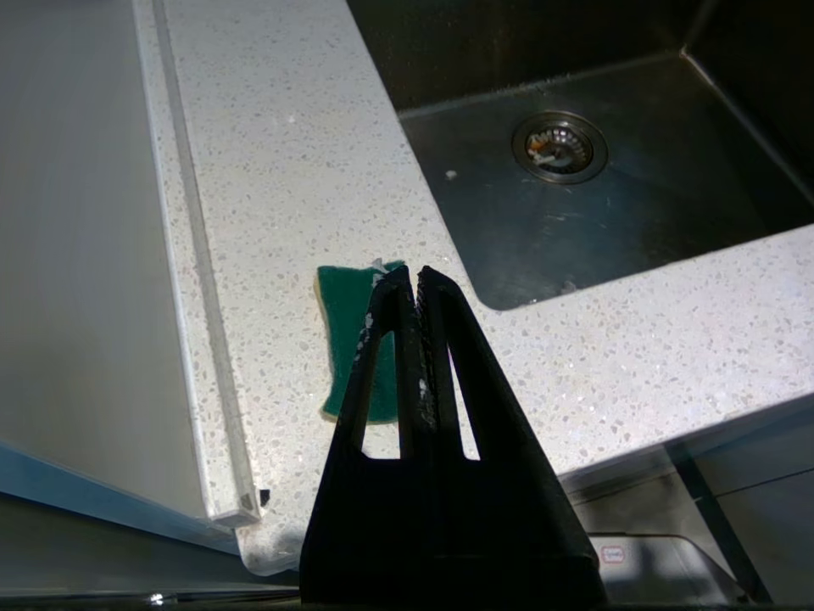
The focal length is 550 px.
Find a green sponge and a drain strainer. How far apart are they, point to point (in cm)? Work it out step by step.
Green sponge: at (345, 283), depth ≈ 33.6 cm
Drain strainer: at (560, 147), depth ≈ 68.3 cm
Offset in the image plane ≈ 31.7 cm
Depth offset = 68.3 - 33.6 = 34.7 cm
Straight-line distance = sqrt(offset in the image plane^2 + depth offset^2) = sqrt(31.7^2 + 34.7^2) = 47.0 cm
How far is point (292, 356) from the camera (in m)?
0.325
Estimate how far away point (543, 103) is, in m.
0.712
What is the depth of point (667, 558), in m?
0.822
